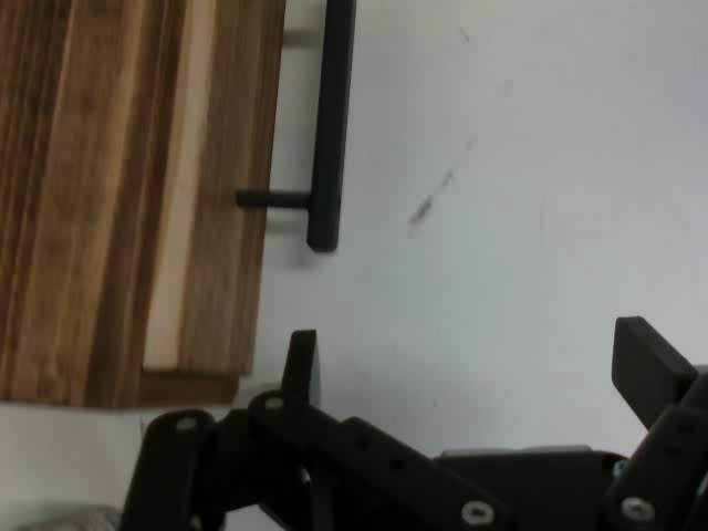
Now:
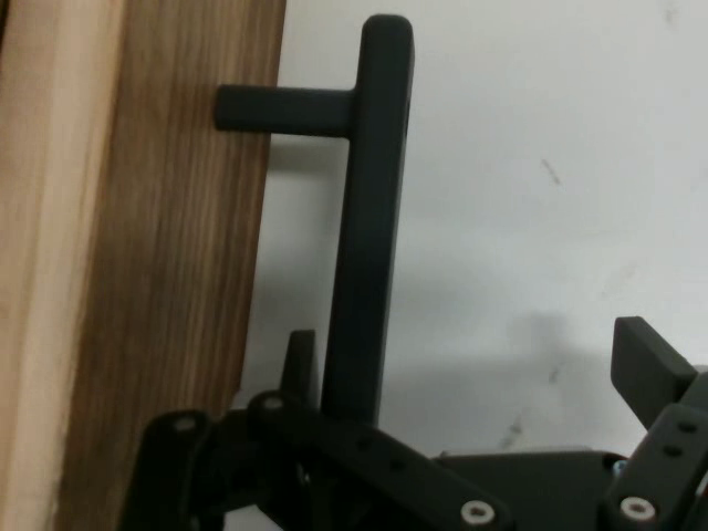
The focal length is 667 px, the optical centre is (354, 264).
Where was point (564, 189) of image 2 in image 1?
[471, 46]
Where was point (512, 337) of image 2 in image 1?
[445, 127]
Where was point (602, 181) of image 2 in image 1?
[491, 41]
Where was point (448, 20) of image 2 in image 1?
out of view
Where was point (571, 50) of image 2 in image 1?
out of view
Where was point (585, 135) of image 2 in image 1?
[482, 17]
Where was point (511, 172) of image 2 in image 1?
[442, 39]
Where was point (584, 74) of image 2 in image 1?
out of view
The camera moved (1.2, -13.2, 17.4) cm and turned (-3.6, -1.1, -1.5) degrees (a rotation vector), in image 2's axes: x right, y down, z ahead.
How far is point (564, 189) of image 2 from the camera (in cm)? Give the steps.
Same point in image 1: (471, 46)
Lens distortion: small
Corrected for the turn = (471, 46) rotated by (3.6, 1.1, 1.5) degrees = (493, 1)
Disparity in y = 1 - 189 = -188 px
Pixels from centre = 1 - 264 = -263 px
Depth = (focal length · move down - pixels from centre · move ahead) / disparity = (667 · (-13.2) - (-263) · 17.4) / (-188) = (-8804.4 - (-4576.2)) / (-188) = -4228.2 / (-188) = 22.5 cm
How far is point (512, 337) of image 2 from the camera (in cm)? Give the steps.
Same point in image 1: (445, 127)
Lens distortion: small
Corrected for the turn = (445, 127) rotated by (3.6, 1.1, 1.5) degrees = (464, 85)
Disparity in y = 85 - 337 = -252 px
Pixels from centre = 85 - 264 = -179 px
Depth = (focal length · move down - pixels from centre · move ahead) / disparity = (667 · (-13.2) - (-179) · 17.4) / (-252) = (-8804.4 - (-3114.6)) / (-252) = -5689.8 / (-252) = 22.6 cm
